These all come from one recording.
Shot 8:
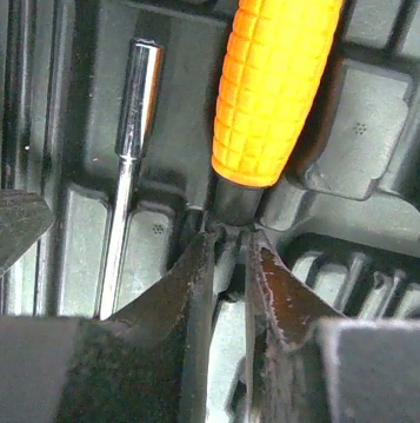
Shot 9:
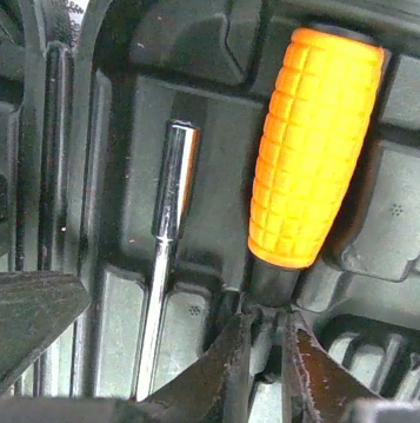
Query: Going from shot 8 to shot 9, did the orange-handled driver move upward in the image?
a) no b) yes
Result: a) no
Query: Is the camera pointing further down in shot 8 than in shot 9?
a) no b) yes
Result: b) yes
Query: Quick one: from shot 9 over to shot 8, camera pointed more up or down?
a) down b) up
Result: a) down
